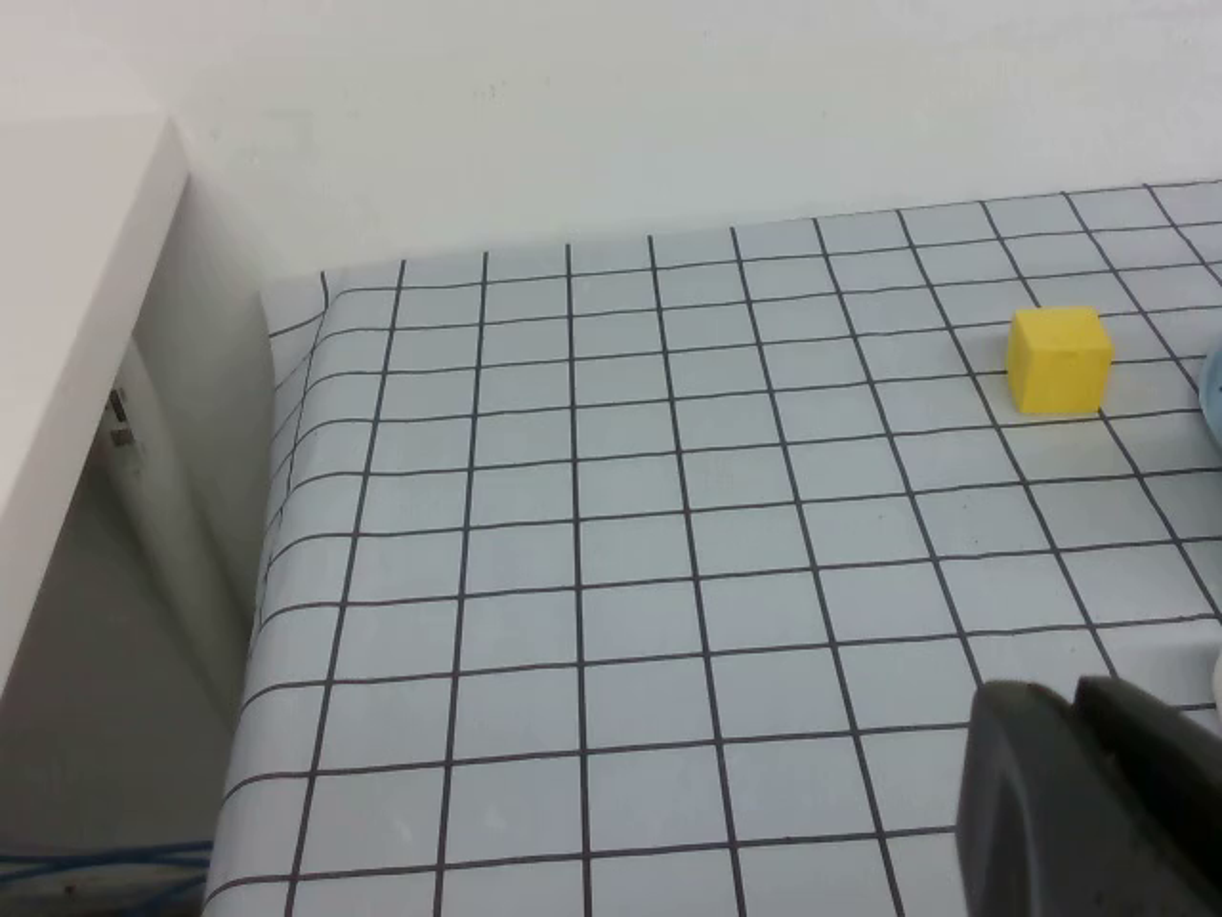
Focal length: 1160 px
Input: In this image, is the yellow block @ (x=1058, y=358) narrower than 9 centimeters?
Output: yes
